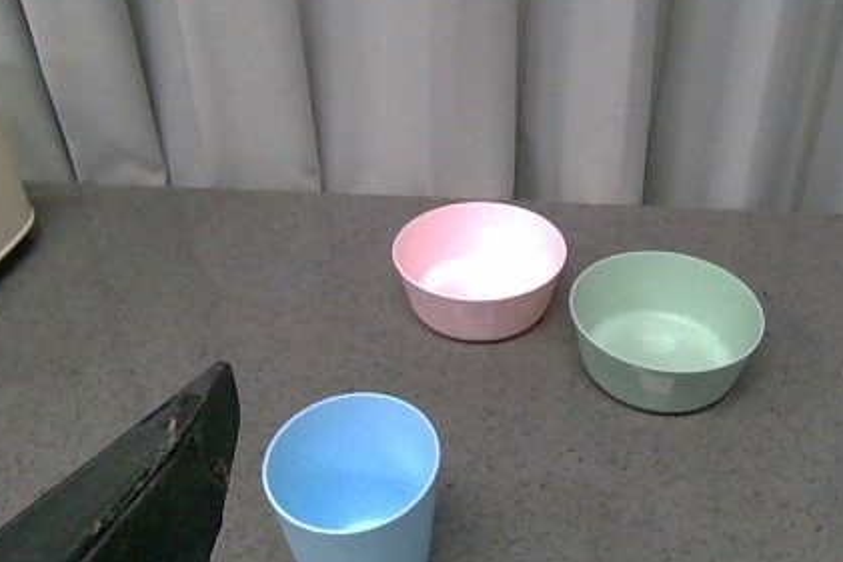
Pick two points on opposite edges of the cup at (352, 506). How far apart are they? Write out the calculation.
Actual size: about 7.0 cm
Edge pixels: (269, 497), (430, 515)
Size in the image = sqrt((430 - 269)^2 + (515 - 497)^2) = 162 px
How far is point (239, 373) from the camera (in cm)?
51.2
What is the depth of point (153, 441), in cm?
8.2
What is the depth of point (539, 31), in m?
0.653
